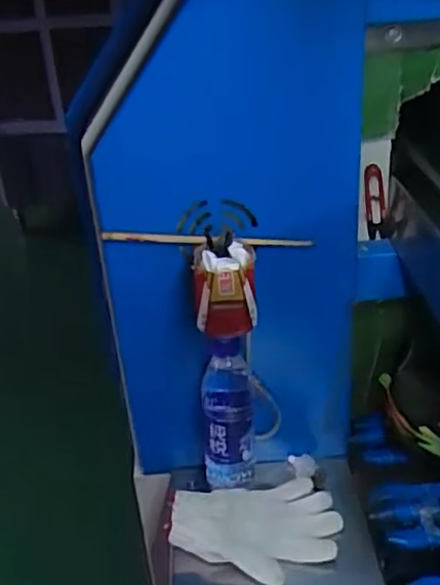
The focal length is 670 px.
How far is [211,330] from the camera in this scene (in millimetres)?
711

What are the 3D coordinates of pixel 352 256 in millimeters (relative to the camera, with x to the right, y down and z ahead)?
(151, -41, 762)

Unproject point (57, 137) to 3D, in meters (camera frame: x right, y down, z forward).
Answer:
(-0.655, -0.626, 2.688)

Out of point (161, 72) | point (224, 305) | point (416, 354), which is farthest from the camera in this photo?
point (416, 354)

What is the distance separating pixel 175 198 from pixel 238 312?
15.0cm

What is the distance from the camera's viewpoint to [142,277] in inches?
30.36

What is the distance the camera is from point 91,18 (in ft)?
8.604

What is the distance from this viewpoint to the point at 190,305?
0.789 m

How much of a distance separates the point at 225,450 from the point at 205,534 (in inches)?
3.83

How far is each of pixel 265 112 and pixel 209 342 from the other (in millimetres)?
296

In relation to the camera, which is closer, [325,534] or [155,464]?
[325,534]

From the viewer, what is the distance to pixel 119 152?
0.712 meters

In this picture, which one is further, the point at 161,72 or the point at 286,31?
the point at 161,72

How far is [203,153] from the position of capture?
0.692 metres

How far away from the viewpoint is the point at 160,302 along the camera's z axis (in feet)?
2.613

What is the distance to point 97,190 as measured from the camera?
2.486 ft

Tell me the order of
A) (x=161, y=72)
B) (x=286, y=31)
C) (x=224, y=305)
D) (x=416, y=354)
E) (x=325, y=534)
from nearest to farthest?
(x=286, y=31), (x=161, y=72), (x=224, y=305), (x=325, y=534), (x=416, y=354)

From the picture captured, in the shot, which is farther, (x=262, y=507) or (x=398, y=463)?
(x=398, y=463)

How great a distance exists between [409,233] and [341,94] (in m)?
0.220

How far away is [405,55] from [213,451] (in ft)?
1.625

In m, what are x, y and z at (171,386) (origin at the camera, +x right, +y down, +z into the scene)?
(-0.062, 0.122, 0.864)

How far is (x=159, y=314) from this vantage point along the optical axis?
0.809 metres

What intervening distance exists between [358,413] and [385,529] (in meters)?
0.177
